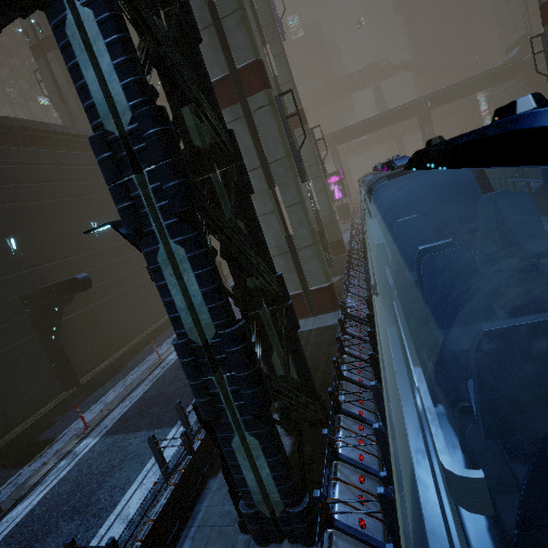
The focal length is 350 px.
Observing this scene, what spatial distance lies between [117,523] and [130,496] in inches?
26.5

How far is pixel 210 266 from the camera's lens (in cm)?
462

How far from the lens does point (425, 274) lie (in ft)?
10.6

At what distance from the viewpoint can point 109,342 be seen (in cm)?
1957

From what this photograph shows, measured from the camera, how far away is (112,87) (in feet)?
13.7

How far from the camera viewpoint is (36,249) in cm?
1665

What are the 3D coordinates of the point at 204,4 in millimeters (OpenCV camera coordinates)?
(-2596, -9965, 12540)

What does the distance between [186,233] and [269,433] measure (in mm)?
3121

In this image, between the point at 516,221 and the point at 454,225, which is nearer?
the point at 516,221

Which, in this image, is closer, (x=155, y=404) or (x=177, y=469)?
(x=177, y=469)

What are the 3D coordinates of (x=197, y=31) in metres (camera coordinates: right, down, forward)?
(-1.41, -4.47, 6.26)

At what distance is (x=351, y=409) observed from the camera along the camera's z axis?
7.24 meters

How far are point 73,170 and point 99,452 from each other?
650 inches

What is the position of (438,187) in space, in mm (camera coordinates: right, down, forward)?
(3498, -1854, 7553)

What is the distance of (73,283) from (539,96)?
51.6 ft

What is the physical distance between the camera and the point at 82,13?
4.00 meters

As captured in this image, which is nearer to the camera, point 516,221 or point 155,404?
point 516,221

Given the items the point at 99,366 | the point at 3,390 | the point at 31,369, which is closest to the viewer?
the point at 3,390

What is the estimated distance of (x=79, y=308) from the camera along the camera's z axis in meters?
18.0

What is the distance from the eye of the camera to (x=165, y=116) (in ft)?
13.9

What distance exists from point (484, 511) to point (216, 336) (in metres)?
3.55

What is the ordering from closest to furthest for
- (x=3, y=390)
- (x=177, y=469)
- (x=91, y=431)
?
(x=177, y=469), (x=91, y=431), (x=3, y=390)

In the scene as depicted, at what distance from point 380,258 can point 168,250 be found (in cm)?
279
